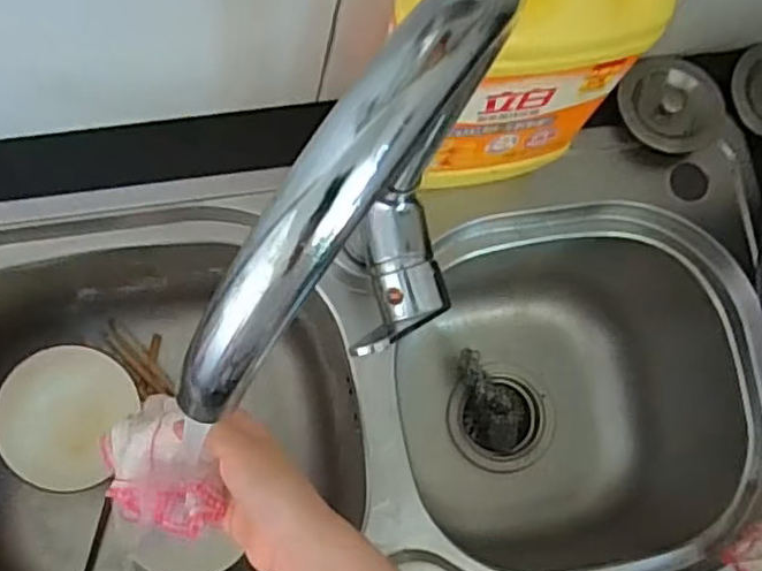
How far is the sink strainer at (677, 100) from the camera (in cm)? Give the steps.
Opposite edges: (617, 106), (726, 106)
Real size ≈ 8.4 cm
Size in pixels = 726 - 617 = 109 px
Focal length ≈ 730 px
Distance = focal length × real size / size in pixels = 730 × 8.4 / 109 = 56.3 cm
